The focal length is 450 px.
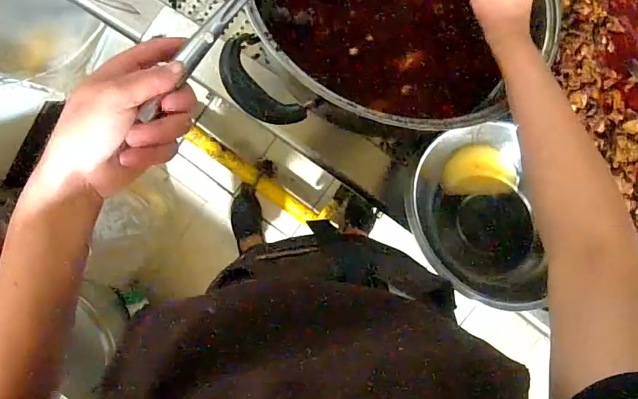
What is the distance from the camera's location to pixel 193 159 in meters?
1.328

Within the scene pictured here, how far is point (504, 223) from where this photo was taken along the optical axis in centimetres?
60.4

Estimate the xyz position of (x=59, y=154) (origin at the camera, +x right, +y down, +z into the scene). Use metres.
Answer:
(-0.160, -0.030, 0.242)

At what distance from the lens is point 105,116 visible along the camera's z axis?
0.246 metres

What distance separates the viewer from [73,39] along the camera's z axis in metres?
1.119

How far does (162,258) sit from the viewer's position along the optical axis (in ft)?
3.579

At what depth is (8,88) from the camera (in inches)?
36.30

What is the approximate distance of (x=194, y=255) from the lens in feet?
3.901

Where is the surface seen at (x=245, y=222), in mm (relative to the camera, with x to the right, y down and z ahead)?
(-218, 66, 1316)

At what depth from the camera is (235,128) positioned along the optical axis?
1331mm

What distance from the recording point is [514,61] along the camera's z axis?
1.201ft
